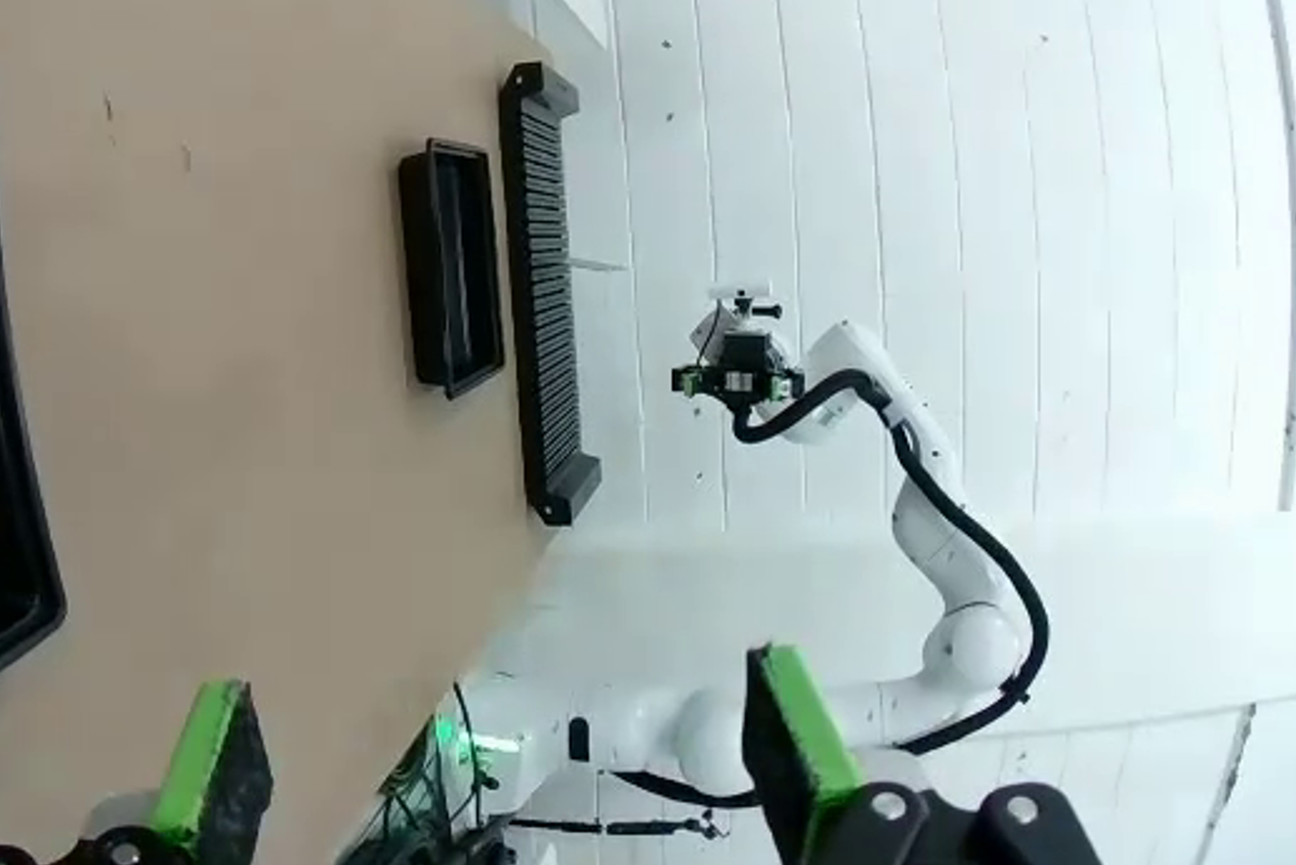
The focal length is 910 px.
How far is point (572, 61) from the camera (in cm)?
199.7
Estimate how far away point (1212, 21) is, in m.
1.611
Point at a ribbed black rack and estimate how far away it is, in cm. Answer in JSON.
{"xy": [562, 477], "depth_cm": 98.2}
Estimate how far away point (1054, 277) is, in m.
1.826
